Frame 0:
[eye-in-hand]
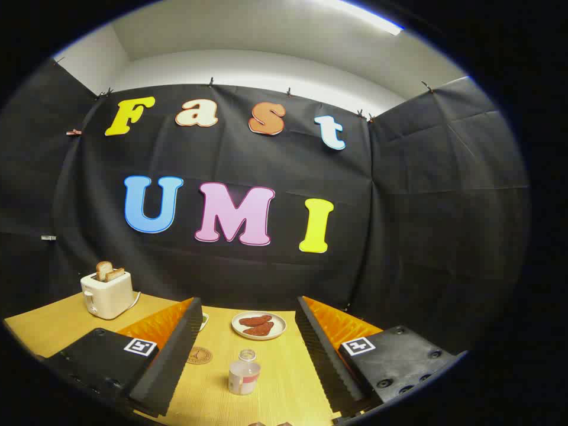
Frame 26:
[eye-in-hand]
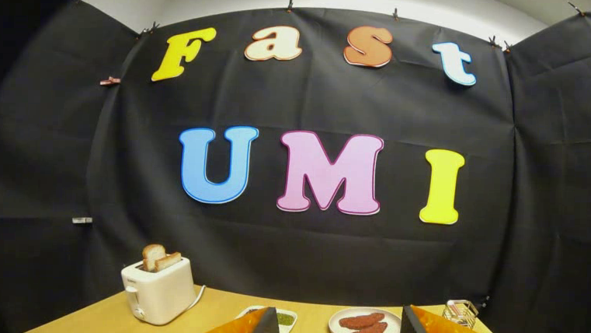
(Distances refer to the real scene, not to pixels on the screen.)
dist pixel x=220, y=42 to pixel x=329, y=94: 0.611 m
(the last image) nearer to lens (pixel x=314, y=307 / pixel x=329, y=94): Pixel x=314, y=307
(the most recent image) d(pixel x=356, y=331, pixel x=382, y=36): 1.217 m
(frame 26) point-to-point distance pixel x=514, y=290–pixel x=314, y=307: 0.758 m
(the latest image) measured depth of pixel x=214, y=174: 0.884 m
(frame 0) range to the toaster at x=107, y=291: 0.369 m
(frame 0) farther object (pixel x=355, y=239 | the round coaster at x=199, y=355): Pixel x=355, y=239
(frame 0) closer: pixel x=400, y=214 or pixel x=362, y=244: Pixel x=400, y=214
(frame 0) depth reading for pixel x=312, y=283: 0.908 m
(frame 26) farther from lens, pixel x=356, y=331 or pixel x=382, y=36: Pixel x=382, y=36
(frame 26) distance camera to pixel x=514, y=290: 0.561 m
